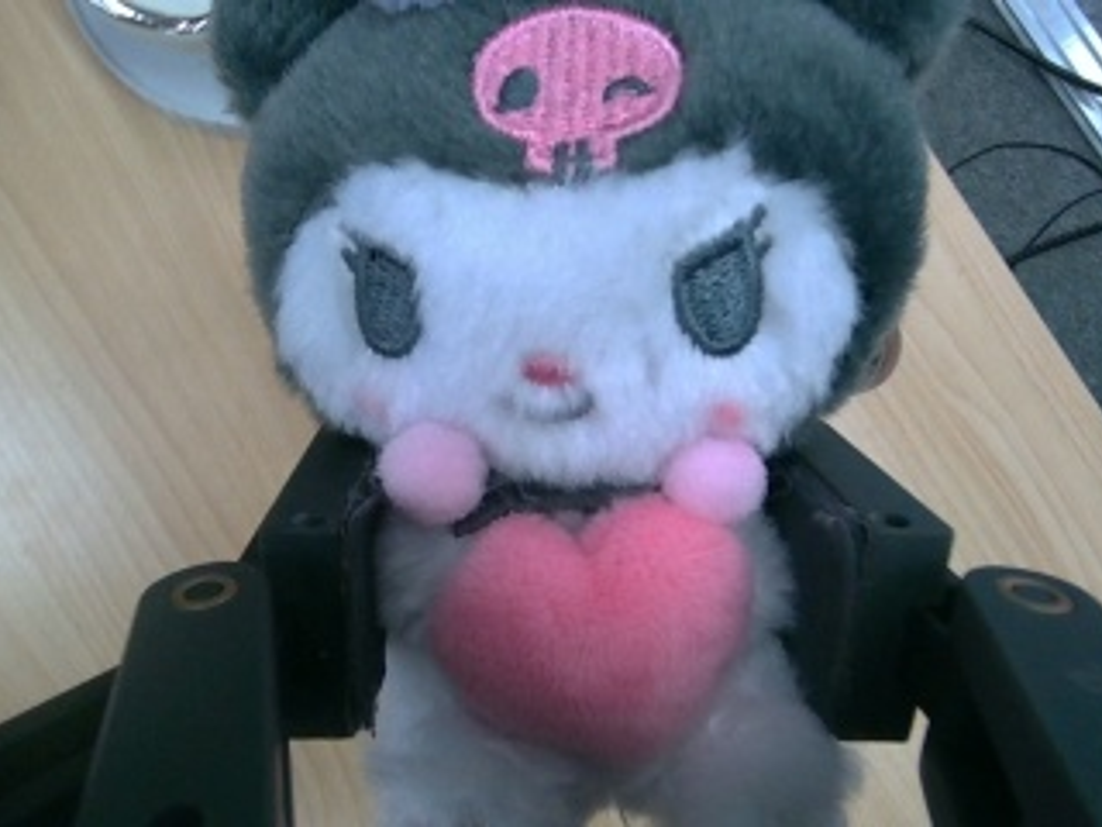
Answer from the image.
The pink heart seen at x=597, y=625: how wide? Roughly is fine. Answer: around 27 mm
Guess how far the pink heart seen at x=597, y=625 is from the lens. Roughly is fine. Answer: around 72 mm
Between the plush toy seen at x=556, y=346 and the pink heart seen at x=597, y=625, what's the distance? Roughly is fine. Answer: around 27 mm
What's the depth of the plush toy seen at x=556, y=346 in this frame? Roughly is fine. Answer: around 72 mm
